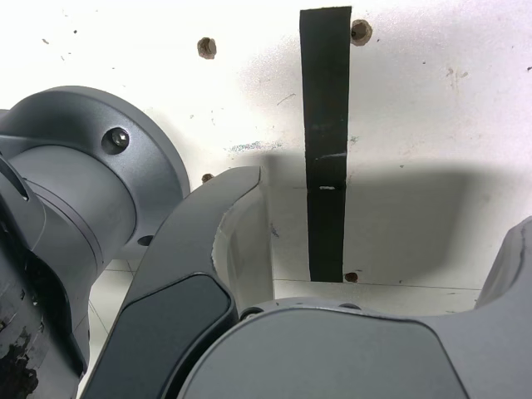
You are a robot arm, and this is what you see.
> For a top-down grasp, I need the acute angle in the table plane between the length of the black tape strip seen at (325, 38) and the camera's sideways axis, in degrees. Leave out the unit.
84
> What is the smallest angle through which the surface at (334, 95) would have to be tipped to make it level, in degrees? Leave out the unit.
1
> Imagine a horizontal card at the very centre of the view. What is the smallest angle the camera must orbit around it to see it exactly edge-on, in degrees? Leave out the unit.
56
